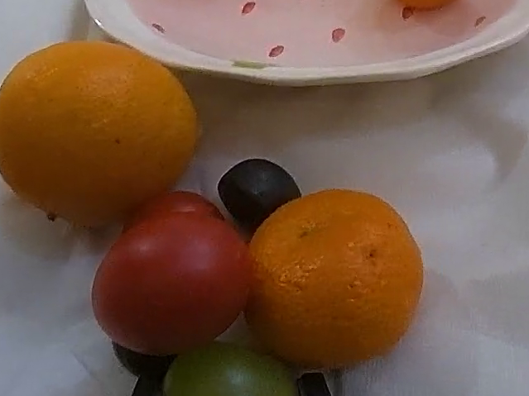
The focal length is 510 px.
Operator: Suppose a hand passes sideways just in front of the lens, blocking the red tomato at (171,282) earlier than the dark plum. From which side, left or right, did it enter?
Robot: left
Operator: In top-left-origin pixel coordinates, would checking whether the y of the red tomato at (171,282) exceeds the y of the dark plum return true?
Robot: yes
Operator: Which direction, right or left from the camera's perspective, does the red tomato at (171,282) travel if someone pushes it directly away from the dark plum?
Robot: left
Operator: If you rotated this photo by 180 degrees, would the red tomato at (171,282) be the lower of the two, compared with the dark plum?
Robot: no
